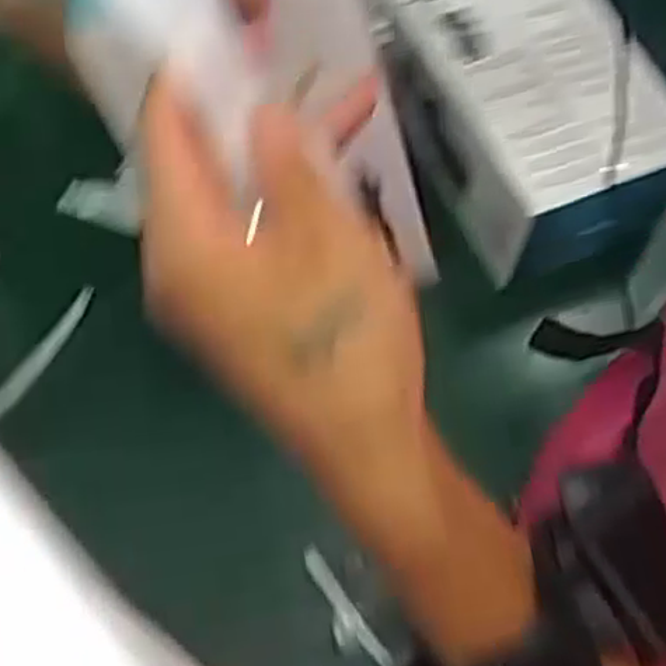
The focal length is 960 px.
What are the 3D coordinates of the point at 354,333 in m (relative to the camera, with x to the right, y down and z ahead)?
(0.006, 0.000, 0.270)

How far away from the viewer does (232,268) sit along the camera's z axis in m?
0.27

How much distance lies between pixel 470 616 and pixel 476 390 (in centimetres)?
52.1

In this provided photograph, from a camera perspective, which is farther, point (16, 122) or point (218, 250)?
point (16, 122)

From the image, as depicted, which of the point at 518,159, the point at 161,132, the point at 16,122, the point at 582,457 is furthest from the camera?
the point at 16,122

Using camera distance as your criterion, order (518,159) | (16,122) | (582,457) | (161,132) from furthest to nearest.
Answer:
(16,122) > (518,159) > (582,457) > (161,132)

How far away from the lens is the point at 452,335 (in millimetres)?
796

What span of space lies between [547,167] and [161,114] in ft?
1.56

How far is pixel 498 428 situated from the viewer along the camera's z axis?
80.0 centimetres

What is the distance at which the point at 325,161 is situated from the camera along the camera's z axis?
1.018 ft

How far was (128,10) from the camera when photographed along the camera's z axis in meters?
0.28

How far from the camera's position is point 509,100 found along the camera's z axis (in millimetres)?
722

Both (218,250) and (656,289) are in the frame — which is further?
(656,289)

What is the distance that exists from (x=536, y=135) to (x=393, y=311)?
47.0cm

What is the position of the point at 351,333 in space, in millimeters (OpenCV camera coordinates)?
(5, 0, 270)

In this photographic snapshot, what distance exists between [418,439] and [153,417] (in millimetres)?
516

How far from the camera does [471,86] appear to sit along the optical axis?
727 mm

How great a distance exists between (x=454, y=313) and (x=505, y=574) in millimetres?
508

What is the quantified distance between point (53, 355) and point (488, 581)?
1.705 ft

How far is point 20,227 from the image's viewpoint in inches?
33.18

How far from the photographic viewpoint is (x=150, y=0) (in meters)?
0.28

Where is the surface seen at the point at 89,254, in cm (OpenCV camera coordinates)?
(-22.4, -7.2, 87.2)

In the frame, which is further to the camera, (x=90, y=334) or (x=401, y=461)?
(x=90, y=334)
